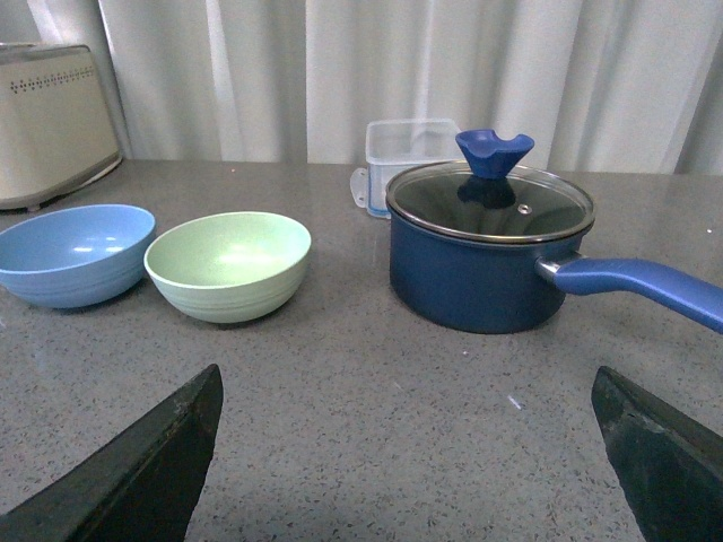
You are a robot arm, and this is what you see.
- how far away is pixel x=406, y=395 from the camera in this shot
- About 298 mm.
- how far away is pixel x=314, y=381 from the camera in this shot
- About 310 mm.
- how far away is pixel x=90, y=474 from the camera in this shot
- About 66 mm.
- how far away is pixel x=478, y=95 from the camera in this shot
- About 686 mm.
- how far away is pixel x=680, y=497 from the camera in this shot
- About 76 mm.
- how far away is pixel x=455, y=283 from the camera in this shot
- About 334 mm.
- How far is pixel x=543, y=379 from where the picture was taken?
- It's 311 mm away.
